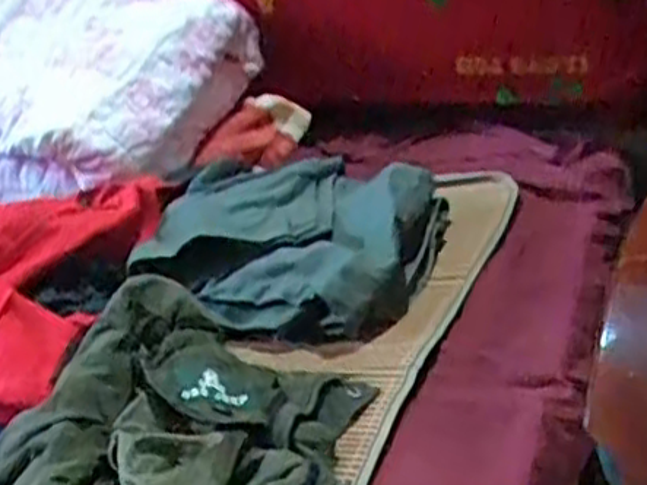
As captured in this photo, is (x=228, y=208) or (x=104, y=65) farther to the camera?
(x=104, y=65)

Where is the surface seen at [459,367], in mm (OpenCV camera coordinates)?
(107, 98, 727)

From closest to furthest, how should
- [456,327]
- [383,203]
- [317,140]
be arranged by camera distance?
[456,327], [383,203], [317,140]

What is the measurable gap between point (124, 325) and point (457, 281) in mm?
312

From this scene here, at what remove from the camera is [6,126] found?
107.7cm

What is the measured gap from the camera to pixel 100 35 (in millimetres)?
1136

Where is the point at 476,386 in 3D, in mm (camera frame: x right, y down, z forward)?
(117, 110, 705)

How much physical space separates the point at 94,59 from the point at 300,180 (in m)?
0.346

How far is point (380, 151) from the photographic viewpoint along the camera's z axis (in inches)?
45.07

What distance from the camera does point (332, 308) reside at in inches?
30.32

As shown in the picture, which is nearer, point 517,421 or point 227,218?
point 517,421

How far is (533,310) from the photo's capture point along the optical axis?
2.578 ft

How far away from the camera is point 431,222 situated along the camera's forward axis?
0.923 meters

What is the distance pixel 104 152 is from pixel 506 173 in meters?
0.441

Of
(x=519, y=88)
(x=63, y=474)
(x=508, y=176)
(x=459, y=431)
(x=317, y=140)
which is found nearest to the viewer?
(x=63, y=474)

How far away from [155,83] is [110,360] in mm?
491

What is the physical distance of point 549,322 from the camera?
763 mm

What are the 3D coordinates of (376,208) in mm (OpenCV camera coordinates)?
(51, -34, 902)

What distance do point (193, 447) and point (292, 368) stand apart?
6.28 inches

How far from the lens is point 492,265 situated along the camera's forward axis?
898 mm

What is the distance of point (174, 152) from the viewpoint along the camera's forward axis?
3.703ft

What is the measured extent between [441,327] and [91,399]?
0.285 meters

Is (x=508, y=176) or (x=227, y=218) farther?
(x=508, y=176)
